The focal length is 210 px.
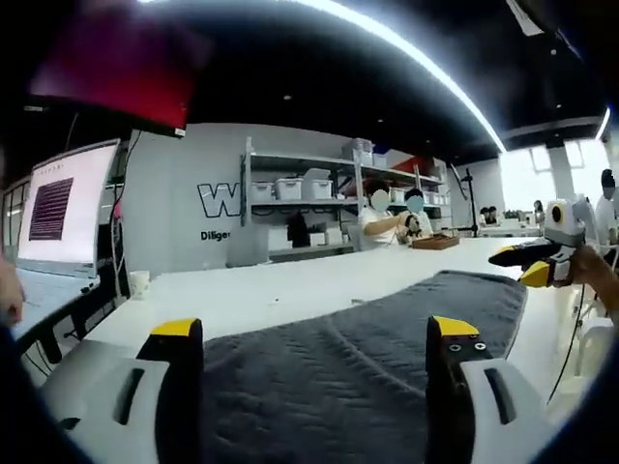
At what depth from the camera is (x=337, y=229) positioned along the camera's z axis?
2.891 metres

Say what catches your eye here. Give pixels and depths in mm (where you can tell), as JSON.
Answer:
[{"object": "dark grey towel", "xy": [367, 358], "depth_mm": 234}, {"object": "white table", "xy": [290, 290], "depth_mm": 606}, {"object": "screen", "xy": [68, 208]}, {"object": "paper cup", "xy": [139, 283]}]

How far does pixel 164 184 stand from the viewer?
6.799ft

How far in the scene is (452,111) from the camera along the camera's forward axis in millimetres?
2555

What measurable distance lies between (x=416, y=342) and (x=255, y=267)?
894mm

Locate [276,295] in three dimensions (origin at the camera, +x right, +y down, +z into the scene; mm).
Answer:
(-106, 184, 561)

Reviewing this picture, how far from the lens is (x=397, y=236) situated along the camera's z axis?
1613 millimetres

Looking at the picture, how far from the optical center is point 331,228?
112.69 inches

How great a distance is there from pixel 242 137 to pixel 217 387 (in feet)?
10.243

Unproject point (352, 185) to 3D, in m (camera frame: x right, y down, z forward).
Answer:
(0.664, -0.777, 3.360)

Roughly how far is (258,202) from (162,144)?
1.671m

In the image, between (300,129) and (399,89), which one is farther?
(300,129)

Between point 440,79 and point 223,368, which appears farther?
point 440,79

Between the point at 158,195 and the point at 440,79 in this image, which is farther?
the point at 158,195

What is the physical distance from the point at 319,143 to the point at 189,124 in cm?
216.8

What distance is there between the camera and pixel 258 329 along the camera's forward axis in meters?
0.352

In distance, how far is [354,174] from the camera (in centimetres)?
325.7

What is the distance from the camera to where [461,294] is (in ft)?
1.231
